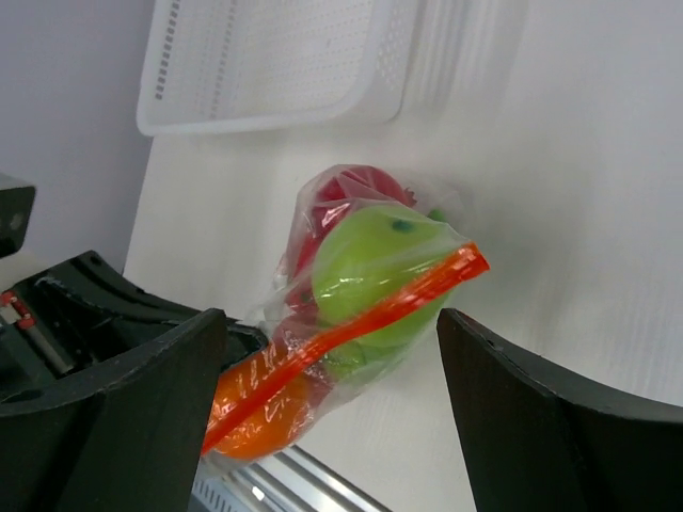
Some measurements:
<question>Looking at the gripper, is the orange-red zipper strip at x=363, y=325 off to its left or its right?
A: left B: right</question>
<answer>B</answer>
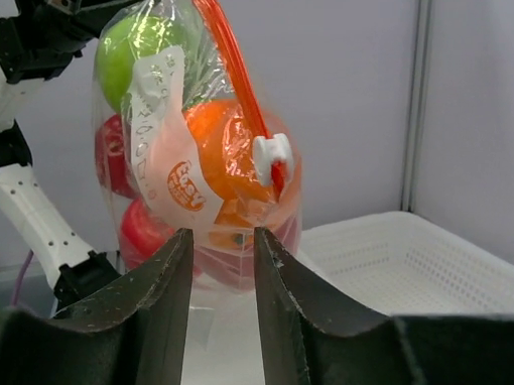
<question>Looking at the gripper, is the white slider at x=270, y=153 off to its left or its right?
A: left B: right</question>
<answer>B</answer>
